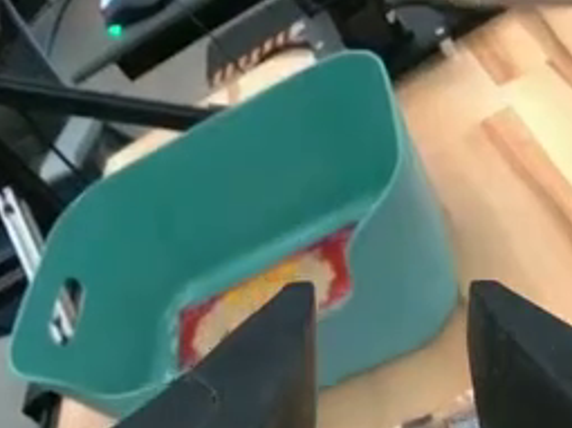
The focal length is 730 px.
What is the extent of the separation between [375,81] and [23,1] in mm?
1252

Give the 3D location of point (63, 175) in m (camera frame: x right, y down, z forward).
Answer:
(-0.225, -0.040, 0.757)

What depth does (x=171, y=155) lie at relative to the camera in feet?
1.757

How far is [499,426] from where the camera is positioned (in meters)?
0.090

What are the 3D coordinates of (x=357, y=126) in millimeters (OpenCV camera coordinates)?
(52, -63, 518)

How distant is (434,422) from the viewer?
39.8 cm

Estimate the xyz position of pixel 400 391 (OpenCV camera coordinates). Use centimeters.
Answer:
(6.8, 10.3, 42.6)

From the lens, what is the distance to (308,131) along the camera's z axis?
0.523m

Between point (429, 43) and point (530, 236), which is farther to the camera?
point (429, 43)

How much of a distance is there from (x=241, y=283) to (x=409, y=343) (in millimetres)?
181

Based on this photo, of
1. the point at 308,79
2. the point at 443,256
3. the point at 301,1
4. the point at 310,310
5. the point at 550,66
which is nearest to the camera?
the point at 310,310

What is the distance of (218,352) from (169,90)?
901 millimetres

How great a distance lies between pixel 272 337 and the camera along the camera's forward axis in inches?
3.33

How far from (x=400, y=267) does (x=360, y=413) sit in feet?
0.320

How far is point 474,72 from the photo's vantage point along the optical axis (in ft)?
1.982

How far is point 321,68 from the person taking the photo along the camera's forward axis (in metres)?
0.492

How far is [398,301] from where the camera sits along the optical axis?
16.02 inches

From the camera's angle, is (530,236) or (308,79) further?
(308,79)

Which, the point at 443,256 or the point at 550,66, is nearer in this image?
the point at 443,256

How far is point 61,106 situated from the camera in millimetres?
660

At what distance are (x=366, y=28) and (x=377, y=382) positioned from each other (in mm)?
343

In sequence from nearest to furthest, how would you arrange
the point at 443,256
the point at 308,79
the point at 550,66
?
the point at 443,256
the point at 308,79
the point at 550,66

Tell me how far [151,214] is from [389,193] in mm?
249
